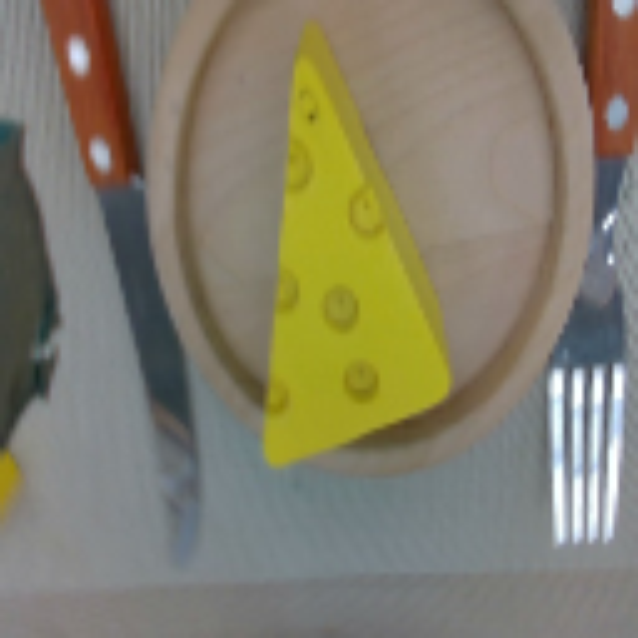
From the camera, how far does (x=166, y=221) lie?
17.9 cm

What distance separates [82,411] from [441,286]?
0.422 feet

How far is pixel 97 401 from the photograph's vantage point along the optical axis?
215 millimetres

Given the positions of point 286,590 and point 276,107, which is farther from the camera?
point 286,590

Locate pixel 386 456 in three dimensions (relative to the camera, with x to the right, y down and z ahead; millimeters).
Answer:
(22, 32, 200)

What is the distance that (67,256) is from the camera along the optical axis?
0.198m

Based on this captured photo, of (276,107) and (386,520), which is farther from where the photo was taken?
(386,520)

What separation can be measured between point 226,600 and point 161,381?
0.080 m

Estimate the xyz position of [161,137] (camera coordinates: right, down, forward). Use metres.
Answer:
(-0.044, -0.040, 0.173)

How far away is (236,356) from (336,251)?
0.052 metres

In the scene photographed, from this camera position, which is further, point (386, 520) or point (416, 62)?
point (386, 520)

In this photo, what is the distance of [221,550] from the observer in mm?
241

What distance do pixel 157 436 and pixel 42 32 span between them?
0.344ft

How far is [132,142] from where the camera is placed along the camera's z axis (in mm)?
185

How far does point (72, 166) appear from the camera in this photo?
18.9cm

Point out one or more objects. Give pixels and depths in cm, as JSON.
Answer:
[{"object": "round wooden plate", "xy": [476, 152], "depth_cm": 17.8}, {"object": "yellow holed cheese wedge", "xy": [331, 261], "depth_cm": 16.5}]

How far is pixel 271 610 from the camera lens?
25.2 centimetres

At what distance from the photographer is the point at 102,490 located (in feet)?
0.744
